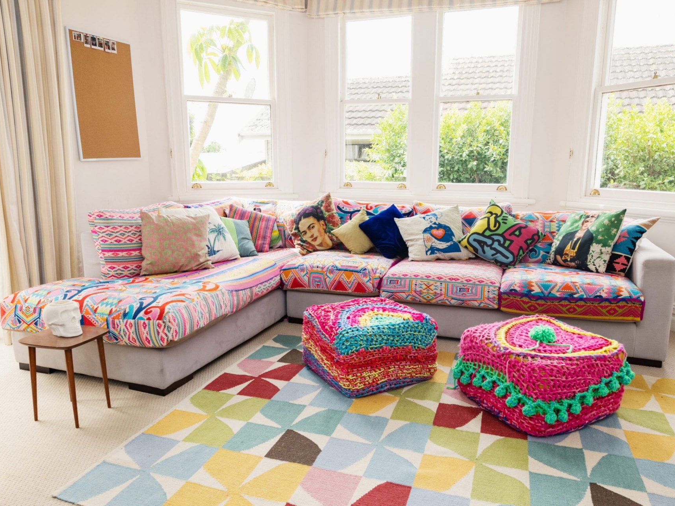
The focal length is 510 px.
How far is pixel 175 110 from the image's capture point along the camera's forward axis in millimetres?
4616

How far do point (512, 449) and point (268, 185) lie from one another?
3.53m

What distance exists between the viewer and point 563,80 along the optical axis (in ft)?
13.6

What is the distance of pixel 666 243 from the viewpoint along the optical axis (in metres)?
3.60

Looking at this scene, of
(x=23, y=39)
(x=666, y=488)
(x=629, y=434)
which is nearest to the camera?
(x=666, y=488)

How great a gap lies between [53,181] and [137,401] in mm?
1957

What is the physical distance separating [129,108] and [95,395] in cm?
265

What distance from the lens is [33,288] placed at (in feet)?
9.49

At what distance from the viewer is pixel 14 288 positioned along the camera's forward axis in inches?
135

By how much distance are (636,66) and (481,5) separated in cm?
134

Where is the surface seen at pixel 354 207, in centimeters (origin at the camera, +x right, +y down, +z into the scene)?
(14, -37, 408)

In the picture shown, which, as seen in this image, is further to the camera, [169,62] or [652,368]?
[169,62]

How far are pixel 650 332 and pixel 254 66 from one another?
12.7 ft

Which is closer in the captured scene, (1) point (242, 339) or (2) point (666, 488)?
(2) point (666, 488)

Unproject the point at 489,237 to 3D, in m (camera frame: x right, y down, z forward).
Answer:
(1.05, -0.11, 3.51)

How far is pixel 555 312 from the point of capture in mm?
2975

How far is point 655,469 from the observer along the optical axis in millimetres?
1953

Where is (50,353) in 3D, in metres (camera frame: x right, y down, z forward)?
(-1.58, 0.55, 2.86)

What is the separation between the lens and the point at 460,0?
434cm

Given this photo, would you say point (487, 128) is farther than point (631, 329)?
Yes

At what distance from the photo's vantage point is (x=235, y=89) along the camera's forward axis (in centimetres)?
475

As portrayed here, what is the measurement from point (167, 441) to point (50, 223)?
2166 millimetres

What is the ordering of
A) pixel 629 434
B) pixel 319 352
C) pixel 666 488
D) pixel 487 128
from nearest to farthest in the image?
pixel 666 488 → pixel 629 434 → pixel 319 352 → pixel 487 128
